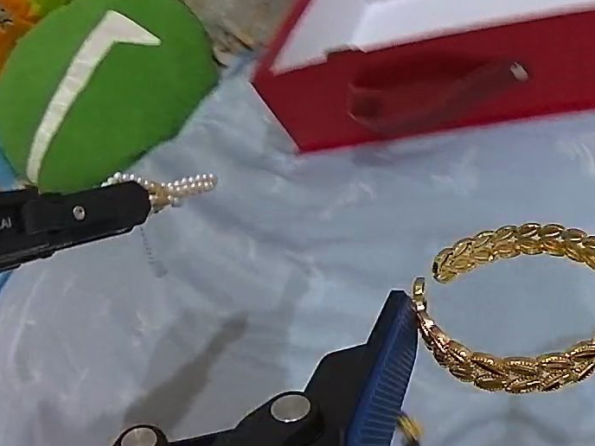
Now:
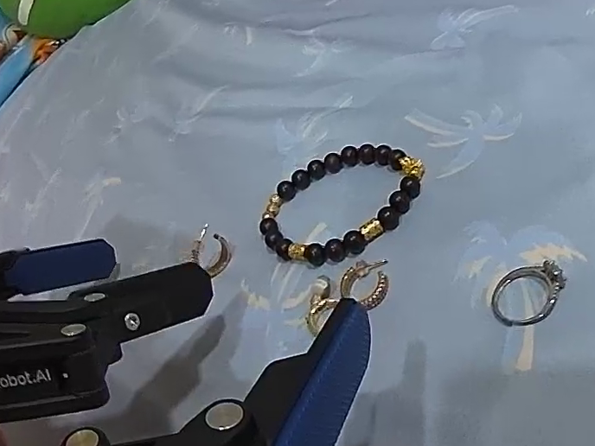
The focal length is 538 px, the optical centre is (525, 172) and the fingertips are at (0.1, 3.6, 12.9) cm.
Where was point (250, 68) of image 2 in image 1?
[255, 289]
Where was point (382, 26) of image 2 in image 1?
[373, 255]
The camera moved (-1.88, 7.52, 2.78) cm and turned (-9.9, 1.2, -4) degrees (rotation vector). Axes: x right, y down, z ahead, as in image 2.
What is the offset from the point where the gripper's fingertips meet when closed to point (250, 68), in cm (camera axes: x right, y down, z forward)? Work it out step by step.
Same point in image 1: (255, 289)
Lens distortion: too large to triangulate
Depth ≈ 30.1 cm
Right of the camera ≈ -17.2 cm
Down from the camera ≈ -6.5 cm
From the fingertips = (right, down, depth) − fingertips = (-17.2, -6.5, 30.1) − (0.1, 3.6, 12.9) = (-17.3, -10.1, 17.2) cm
Between the fingers? no
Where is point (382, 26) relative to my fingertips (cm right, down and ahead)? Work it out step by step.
Same point in image 1: (373, 255)
Lens distortion: too large to triangulate
Depth ≈ 30.5 cm
Right of the camera ≈ -8.5 cm
Down from the camera ≈ -8.7 cm
From the fingertips = (right, down, depth) − fingertips = (-8.5, -8.7, 30.5) − (0.1, 3.6, 12.9) = (-8.6, -12.3, 17.6) cm
Between the fingers? no
